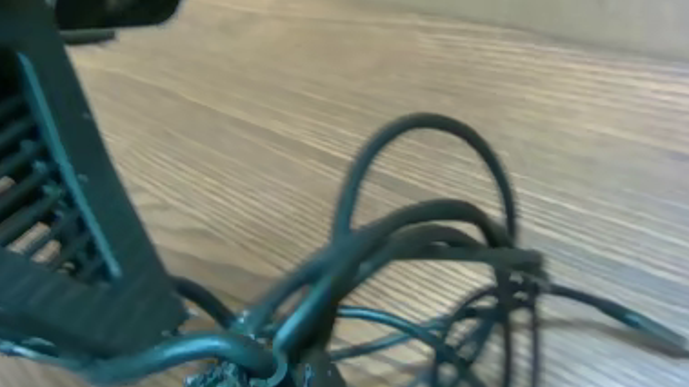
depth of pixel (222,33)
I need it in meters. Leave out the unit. 0.548
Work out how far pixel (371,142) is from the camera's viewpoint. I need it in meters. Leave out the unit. 0.383
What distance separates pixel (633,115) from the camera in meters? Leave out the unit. 0.368
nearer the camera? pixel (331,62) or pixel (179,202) pixel (179,202)
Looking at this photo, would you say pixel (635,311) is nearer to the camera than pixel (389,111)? yep
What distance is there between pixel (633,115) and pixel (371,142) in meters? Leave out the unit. 0.158
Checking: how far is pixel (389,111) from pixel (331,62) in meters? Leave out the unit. 0.085
